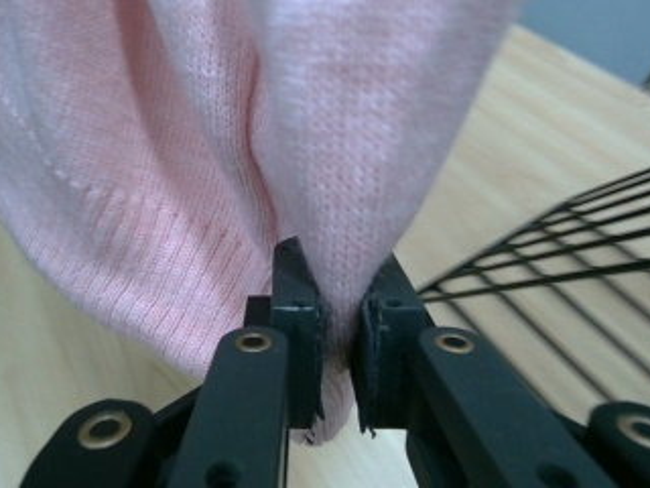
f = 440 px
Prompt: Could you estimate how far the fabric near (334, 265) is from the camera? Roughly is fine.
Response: 8 cm

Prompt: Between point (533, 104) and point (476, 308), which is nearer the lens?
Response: Point (476, 308)

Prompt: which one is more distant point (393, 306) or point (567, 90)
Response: Point (567, 90)

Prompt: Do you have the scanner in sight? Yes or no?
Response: No

